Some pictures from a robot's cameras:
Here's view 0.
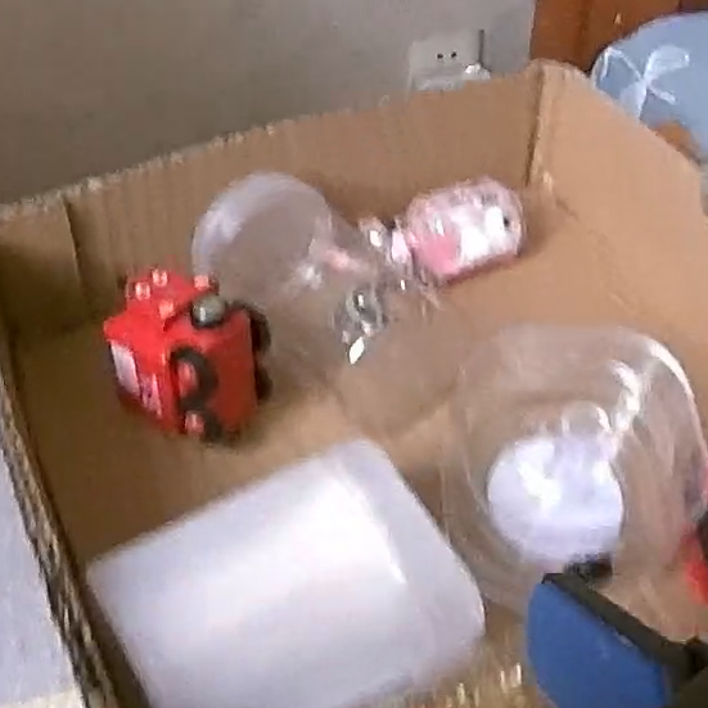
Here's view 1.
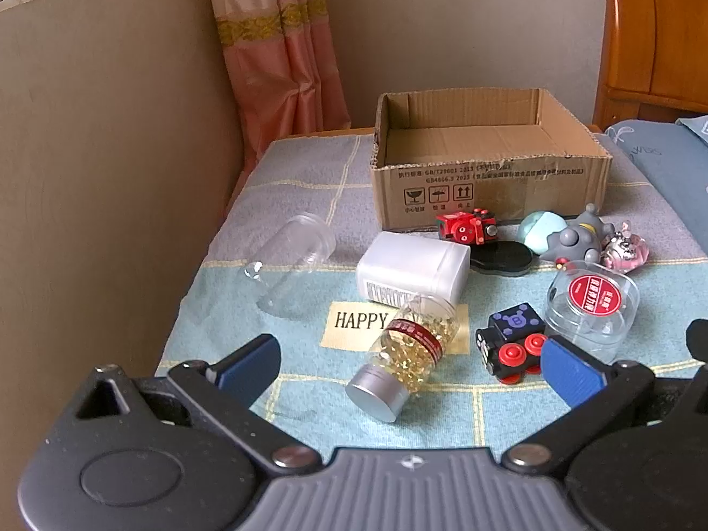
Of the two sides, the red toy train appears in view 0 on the left.
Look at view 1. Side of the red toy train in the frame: right.
